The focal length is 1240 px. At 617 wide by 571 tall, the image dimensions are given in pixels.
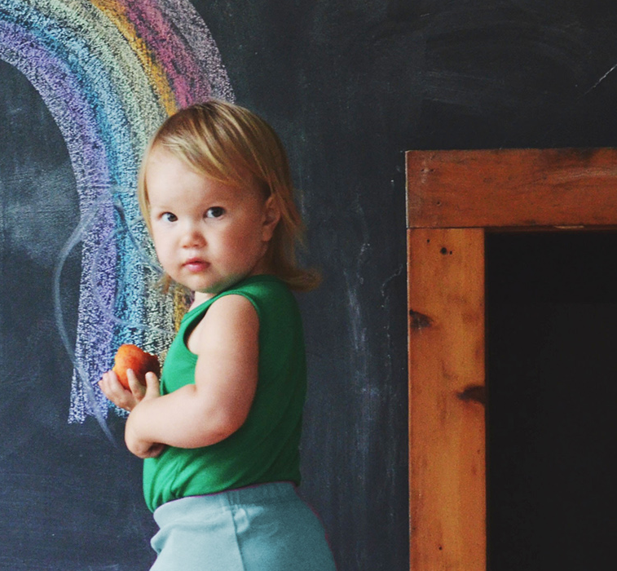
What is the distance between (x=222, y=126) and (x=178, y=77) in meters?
0.45

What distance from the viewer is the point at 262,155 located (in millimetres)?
1887

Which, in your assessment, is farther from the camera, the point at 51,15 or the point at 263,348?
the point at 51,15

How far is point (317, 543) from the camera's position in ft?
6.23

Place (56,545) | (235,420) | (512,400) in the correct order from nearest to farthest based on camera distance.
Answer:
1. (235,420)
2. (56,545)
3. (512,400)

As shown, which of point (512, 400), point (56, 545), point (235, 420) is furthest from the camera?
point (512, 400)

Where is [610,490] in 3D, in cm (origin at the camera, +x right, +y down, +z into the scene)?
(64, 44, 267)

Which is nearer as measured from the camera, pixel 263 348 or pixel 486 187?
pixel 263 348

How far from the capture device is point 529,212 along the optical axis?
228 centimetres

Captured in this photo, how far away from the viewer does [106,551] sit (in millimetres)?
2228

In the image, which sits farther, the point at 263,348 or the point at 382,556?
the point at 382,556

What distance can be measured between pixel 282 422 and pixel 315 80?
2.36 feet

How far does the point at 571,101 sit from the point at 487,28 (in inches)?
8.0

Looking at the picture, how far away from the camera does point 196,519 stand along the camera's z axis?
6.02 ft

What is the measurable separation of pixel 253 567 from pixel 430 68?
1004 mm

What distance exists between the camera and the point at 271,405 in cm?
185

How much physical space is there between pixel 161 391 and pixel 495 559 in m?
1.05

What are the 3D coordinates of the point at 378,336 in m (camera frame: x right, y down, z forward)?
(0.13, 0.09, 2.29)

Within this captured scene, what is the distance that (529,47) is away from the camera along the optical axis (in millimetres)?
2331

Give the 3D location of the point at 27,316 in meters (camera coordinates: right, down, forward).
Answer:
(-0.51, 0.06, 2.24)

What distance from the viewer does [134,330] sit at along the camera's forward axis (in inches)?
88.8

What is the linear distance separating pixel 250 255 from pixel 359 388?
487 millimetres

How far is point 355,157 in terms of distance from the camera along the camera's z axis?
2.30 meters
